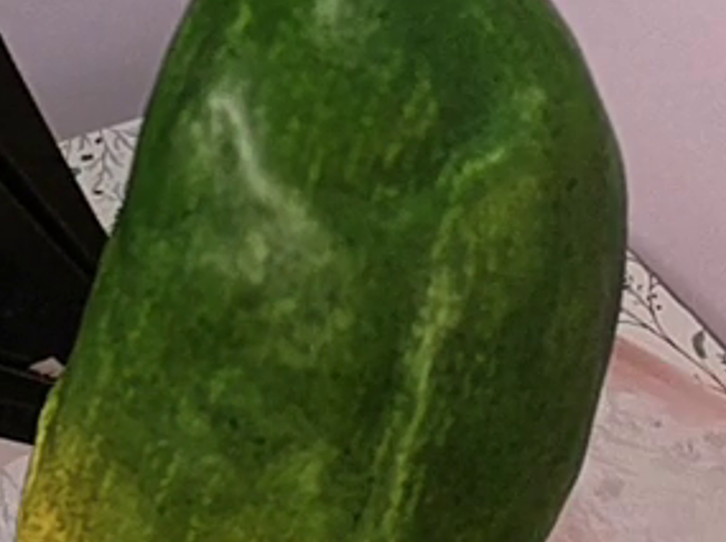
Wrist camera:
<question>Give the range difference of the point at (589,31) relative to the point at (126,339). A rough figure will do. Say it as you would aloud.</question>
<answer>Twenty-one inches</answer>
<question>Is the point at (205,253) more distant from the camera than 1 inch?</question>
<answer>Yes</answer>
<question>Can you tell how far the point at (627,31) is from the camera? A rough figure will do. Say it as you would aloud.</question>
<answer>Twenty-two inches</answer>
<question>Determine whether the point at (301,184) is located at a distance greater than 6.1 inches from the camera.</question>
<answer>No</answer>
<question>Say the depth of the point at (243,174). A rough figure will do. Say it as you would aloud.</question>
<answer>Three inches</answer>
<question>Camera-to-point at (518,421) range? A rough figure will do. Say it as you would aloud.</question>
<answer>Three inches</answer>
